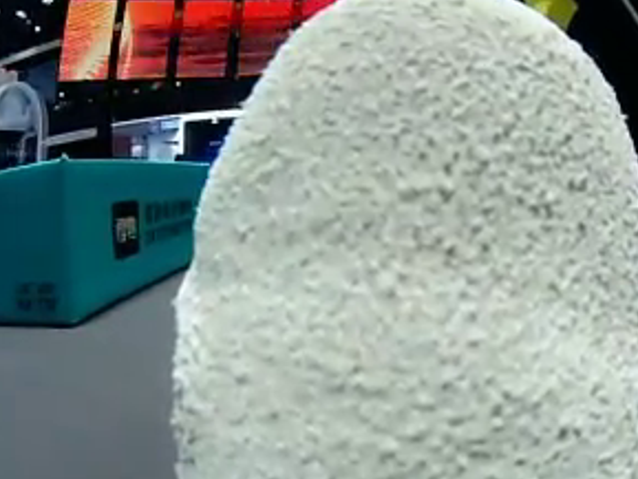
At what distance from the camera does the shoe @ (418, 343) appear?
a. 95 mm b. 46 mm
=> b. 46 mm
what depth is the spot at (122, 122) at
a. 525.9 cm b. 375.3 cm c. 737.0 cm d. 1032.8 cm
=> a. 525.9 cm
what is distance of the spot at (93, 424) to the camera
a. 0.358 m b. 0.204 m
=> b. 0.204 m
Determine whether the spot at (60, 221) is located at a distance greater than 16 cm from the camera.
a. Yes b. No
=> a. Yes
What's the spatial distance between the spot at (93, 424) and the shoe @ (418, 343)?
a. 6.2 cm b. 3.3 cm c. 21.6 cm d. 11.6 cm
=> c. 21.6 cm
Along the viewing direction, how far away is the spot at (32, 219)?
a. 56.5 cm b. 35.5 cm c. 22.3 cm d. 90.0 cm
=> b. 35.5 cm
